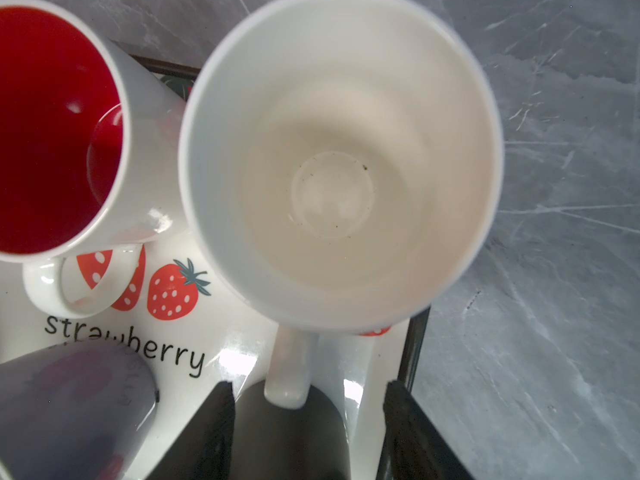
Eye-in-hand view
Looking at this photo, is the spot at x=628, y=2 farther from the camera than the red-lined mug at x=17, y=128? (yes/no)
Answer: Yes
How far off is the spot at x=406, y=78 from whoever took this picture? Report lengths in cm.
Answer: 8.4 cm
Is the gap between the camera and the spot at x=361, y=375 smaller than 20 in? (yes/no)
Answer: Yes
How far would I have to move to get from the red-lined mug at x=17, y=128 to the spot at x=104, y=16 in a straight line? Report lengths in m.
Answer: 0.100 m
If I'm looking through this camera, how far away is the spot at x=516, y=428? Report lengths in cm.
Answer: 18.6 cm
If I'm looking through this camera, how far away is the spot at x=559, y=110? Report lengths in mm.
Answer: 171 mm
